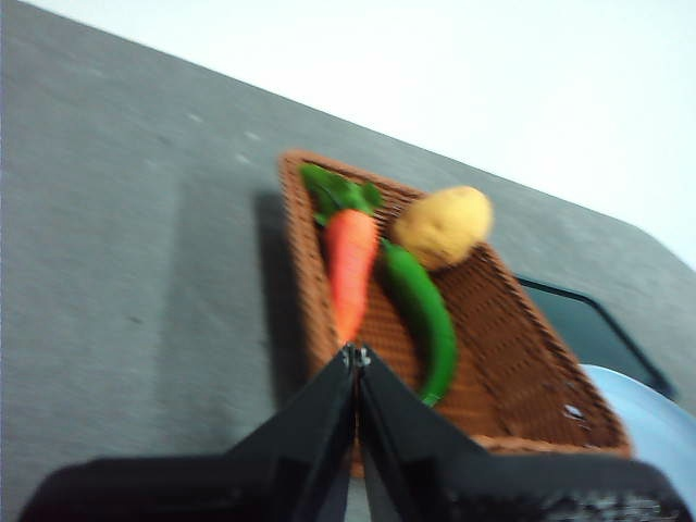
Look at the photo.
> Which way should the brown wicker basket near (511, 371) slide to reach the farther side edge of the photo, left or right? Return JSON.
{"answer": "left"}
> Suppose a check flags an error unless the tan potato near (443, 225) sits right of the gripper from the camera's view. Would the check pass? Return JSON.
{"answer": "yes"}
